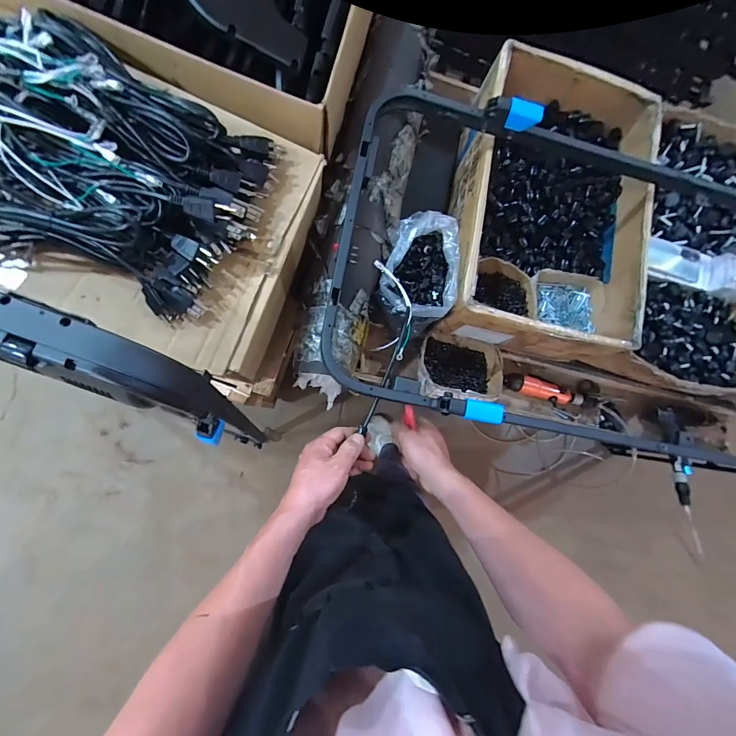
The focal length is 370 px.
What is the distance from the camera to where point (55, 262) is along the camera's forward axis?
463 mm

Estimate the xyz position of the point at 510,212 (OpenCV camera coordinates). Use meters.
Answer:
(0.317, -0.347, 0.819)

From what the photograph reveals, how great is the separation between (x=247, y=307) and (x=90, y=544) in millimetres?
1345

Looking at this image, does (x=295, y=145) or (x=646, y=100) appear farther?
(x=646, y=100)

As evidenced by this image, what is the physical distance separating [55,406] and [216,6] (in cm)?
133.5

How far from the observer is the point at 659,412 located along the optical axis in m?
0.892

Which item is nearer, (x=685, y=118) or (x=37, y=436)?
(x=685, y=118)

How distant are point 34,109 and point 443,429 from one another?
1.510m

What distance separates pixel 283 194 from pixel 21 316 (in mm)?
337

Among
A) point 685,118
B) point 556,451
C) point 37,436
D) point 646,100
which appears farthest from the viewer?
point 556,451

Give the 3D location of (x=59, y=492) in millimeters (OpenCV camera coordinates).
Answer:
(-1080, 436, 1287)

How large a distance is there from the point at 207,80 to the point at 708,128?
106.1cm

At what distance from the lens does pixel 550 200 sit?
81.3 centimetres

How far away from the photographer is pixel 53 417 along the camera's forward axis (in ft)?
4.153

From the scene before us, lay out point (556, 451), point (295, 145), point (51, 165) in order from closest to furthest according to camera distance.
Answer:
1. point (51, 165)
2. point (295, 145)
3. point (556, 451)

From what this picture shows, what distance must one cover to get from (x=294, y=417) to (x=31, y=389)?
35.29 inches

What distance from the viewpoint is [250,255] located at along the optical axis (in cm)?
51.1

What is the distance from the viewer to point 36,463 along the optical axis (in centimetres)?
126.6

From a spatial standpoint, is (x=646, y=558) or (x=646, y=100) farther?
(x=646, y=558)

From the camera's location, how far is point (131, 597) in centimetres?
127.4

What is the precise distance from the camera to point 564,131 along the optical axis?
2.661 ft

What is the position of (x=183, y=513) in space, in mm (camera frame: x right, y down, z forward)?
(-680, 536, 1355)

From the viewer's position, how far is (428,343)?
2.489 feet
